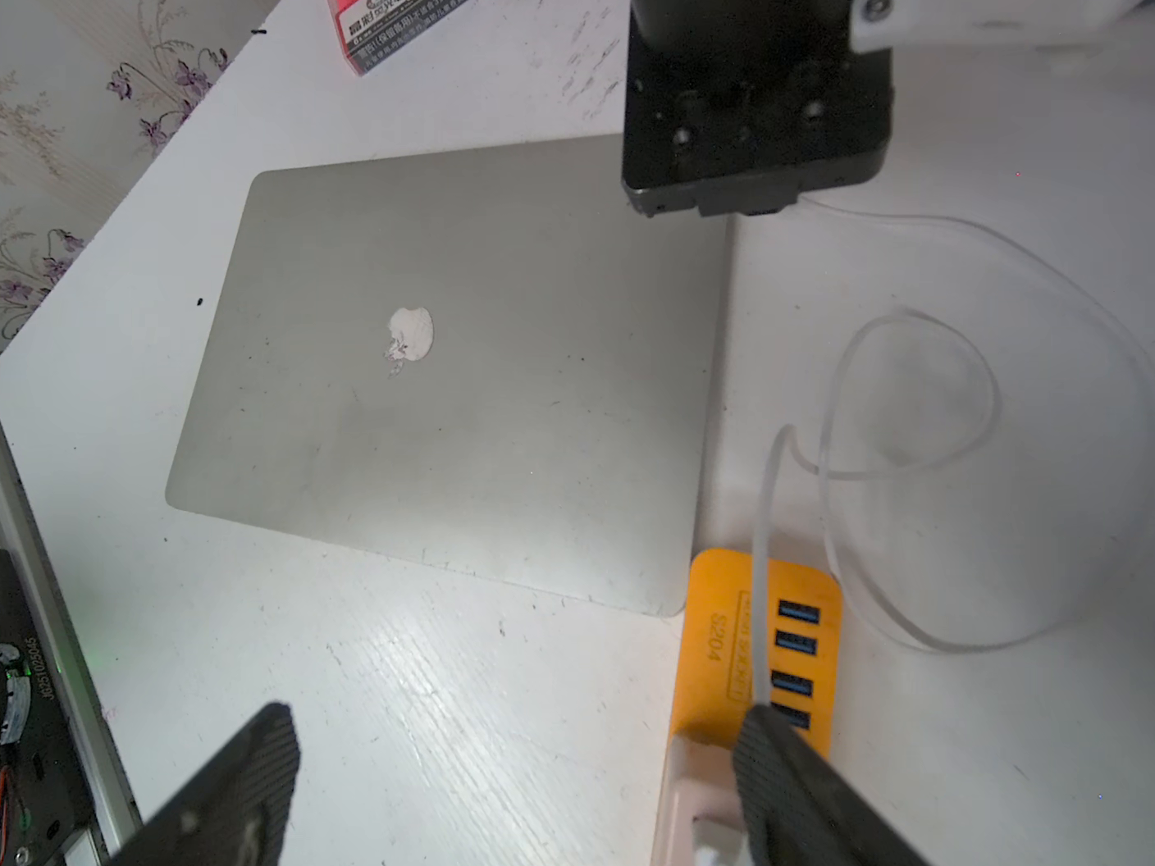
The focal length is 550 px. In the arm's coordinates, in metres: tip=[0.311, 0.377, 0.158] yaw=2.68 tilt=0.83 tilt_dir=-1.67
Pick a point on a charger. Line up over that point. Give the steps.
Charger: pixel (723, 863)
Where the gripper would land: (630, 660)
Error right in the image ≈ 0.033 m
Error up in the image ≈ -0.036 m
Image right, in the arm's axes = (cos(yaw), sin(yaw)) = (cos(2.68), sin(2.68)) = (-0.895, 0.445)
Image up, in the arm's axes = (-sin(yaw), cos(yaw)) = (-0.445, -0.895)
Move = error right × image right + error up × image up = 0.033 × (-0.895, 0.445) + (-0.036) × (-0.445, -0.895) = (-0.014, 0.047) m
Goal = tip + move = (0.311, 0.377) + (-0.014, 0.047) = (0.297, 0.424) m
Length of the move = √((-0.014)² + 0.047²) = 0.049 m
Already lined up (within 0.02 m)? 0.049 ≥ 0.02, so no
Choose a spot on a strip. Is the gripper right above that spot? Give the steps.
Strip: pixel (718, 641)
Where the gripper would land: (630, 660)
Error right in the image ≈ 0.035 m
Error up in the image ≈ 0.010 m
Image right, in the arm's axes = (cos(yaw), sin(yaw)) = (cos(2.68), sin(2.68)) = (-0.895, 0.445)
Image up, in the arm's axes = (-sin(yaw), cos(yaw)) = (-0.445, -0.895)
Move = error right × image right + error up × image up = 0.035 × (-0.895, 0.445) + 0.010 × (-0.445, -0.895) = (-0.036, 0.007) m
Goal = tip + move = (0.311, 0.377) + (-0.036, 0.007) = (0.275, 0.384) m
Length of the move = √((-0.036)² + 0.007²) = 0.037 m
Lined up (within 0.02 m)? 0.037 ≥ 0.02, so no
